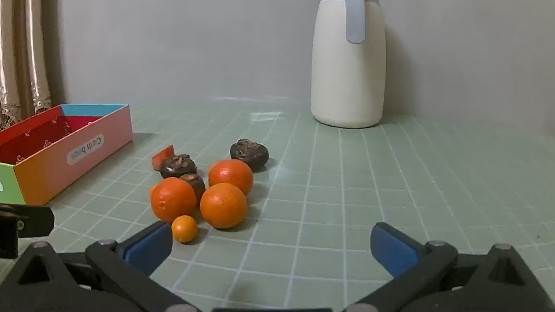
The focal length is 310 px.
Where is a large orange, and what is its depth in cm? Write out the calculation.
Position in the image: (224, 206)
Edges: (207, 189), (240, 222)
Span in pixels = √((240 - 207)² + (222 - 189)²) = 47 px
Physical span ≈ 3.9 cm
Distance = focal length × physical span / span in pixels = 310 × 3.9 / 47 = 25.7 cm
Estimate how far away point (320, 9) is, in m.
0.469
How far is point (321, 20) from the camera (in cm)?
46.8
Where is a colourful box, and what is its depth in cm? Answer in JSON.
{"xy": [32, 159], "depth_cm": 25.2}
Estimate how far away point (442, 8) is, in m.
0.503
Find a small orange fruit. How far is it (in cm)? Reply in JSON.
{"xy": [185, 228], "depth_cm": 23.0}
